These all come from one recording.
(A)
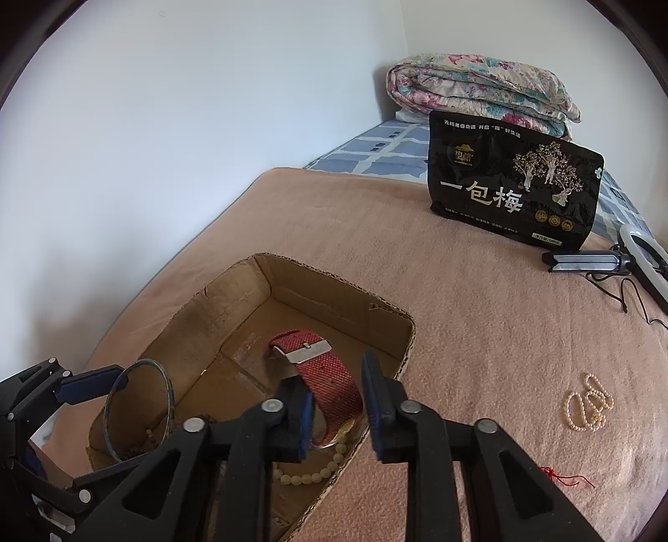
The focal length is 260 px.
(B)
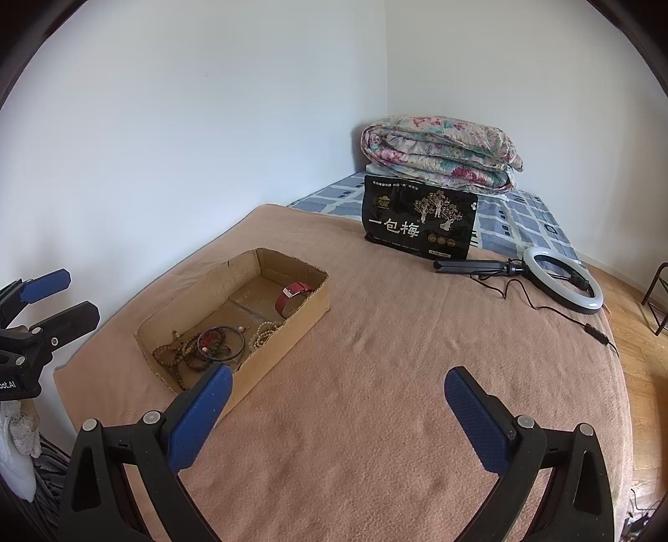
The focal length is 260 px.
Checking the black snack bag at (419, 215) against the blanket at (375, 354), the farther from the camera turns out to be the black snack bag.
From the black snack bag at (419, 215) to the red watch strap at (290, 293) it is 31.0 centimetres.
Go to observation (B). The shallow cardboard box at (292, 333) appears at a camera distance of 32.6 centimetres.
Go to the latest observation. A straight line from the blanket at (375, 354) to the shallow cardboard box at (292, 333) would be 11.1 centimetres long.
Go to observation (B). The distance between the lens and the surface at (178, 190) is 47.9 centimetres.
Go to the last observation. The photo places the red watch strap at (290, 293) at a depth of 33.8 centimetres.
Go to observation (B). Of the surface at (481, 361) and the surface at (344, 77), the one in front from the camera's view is the surface at (481, 361).
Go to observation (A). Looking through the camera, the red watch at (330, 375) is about 9.7 centimetres away.
